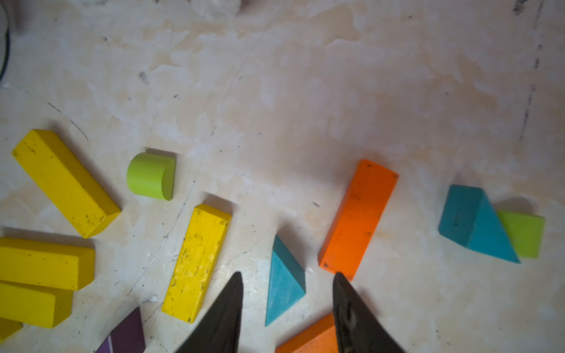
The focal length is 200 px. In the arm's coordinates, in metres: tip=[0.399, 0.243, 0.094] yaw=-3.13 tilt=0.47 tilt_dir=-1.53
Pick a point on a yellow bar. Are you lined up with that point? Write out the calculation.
Yellow bar: pixel (209, 226)
Spot straight below the gripper: (284, 236)
Offset right in the image ≈ -0.063 m
Offset up in the image ≈ 0.012 m
Image right, in the arm's axes = (cos(yaw), sin(yaw)) = (cos(-3.13), sin(-3.13)) = (-1.000, -0.012)
Image up, in the arm's axes = (-sin(yaw), cos(yaw)) = (0.012, -1.000)
Move = offset right × image right + offset up × image up = -0.063 × (-1.000, -0.012) + 0.012 × (0.012, -1.000) = (0.063, -0.011) m
Target = tip + move = (0.399, 0.243) + (0.063, -0.011) = (0.462, 0.232) m
Distance to move = √(0.063² + (-0.011)²) = 0.064 m
Lined up (within 0.02 m)? 0.064 ≥ 0.02, so no
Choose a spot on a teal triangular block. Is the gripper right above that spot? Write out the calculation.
Teal triangular block: pixel (287, 280)
Spot straight below the gripper: (284, 236)
Offset right in the image ≈ 0.003 m
Offset up in the image ≈ -0.025 m
Image right, in the arm's axes = (cos(yaw), sin(yaw)) = (cos(-3.13), sin(-3.13)) = (-1.000, -0.012)
Image up, in the arm's axes = (-sin(yaw), cos(yaw)) = (0.012, -1.000)
Move = offset right × image right + offset up × image up = 0.003 × (-1.000, -0.012) + (-0.025) × (0.012, -1.000) = (-0.003, 0.025) m
Target = tip + move = (0.399, 0.243) + (-0.003, 0.025) = (0.396, 0.268) m
Distance to move = √((-0.003)² + 0.025²) = 0.025 m
Lined up (within 0.02 m)? 0.025 ≥ 0.02, so no
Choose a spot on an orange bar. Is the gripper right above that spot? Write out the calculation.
Orange bar: pixel (316, 340)
Spot straight below the gripper: (284, 236)
Offset right in the image ≈ 0.027 m
Offset up in the image ≈ -0.078 m
Image right, in the arm's axes = (cos(yaw), sin(yaw)) = (cos(-3.13), sin(-3.13)) = (-1.000, -0.012)
Image up, in the arm's axes = (-sin(yaw), cos(yaw)) = (0.012, -1.000)
Move = offset right × image right + offset up × image up = 0.027 × (-1.000, -0.012) + (-0.078) × (0.012, -1.000) = (-0.028, 0.078) m
Target = tip + move = (0.399, 0.243) + (-0.028, 0.078) = (0.371, 0.321) m
Distance to move = √((-0.028)² + 0.078²) = 0.083 m
Lined up (within 0.02 m)? 0.083 ≥ 0.02, so no
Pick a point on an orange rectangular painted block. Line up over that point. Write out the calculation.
Orange rectangular painted block: pixel (371, 186)
Spot straight below the gripper: (284, 236)
Offset right in the image ≈ 0.070 m
Offset up in the image ≈ 0.042 m
Image right, in the arm's axes = (cos(yaw), sin(yaw)) = (cos(-3.13), sin(-3.13)) = (-1.000, -0.012)
Image up, in the arm's axes = (-sin(yaw), cos(yaw)) = (0.012, -1.000)
Move = offset right × image right + offset up × image up = 0.070 × (-1.000, -0.012) + 0.042 × (0.012, -1.000) = (-0.069, -0.043) m
Target = tip + move = (0.399, 0.243) + (-0.069, -0.043) = (0.330, 0.200) m
Distance to move = √((-0.069)² + (-0.043)²) = 0.081 m
Lined up to begin with (within 0.02 m)? 0.081 ≥ 0.02, so no
